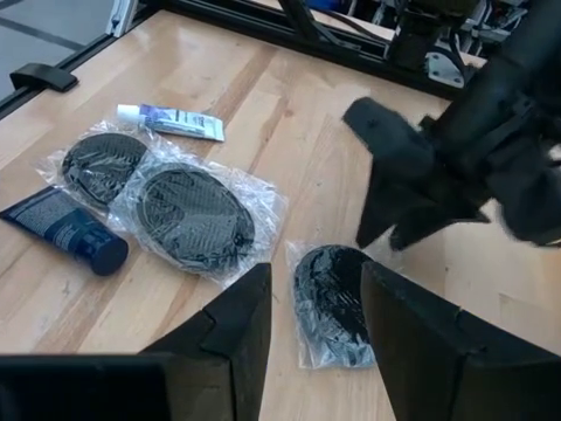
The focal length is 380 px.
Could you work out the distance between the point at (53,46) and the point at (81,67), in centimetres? 185.2cm
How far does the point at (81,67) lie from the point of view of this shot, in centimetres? 41.6cm
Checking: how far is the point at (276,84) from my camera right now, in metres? 0.468m
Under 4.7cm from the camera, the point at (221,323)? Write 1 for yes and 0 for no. 0
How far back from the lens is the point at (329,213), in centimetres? 34.0cm
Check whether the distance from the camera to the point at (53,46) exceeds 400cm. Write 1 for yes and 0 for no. 0
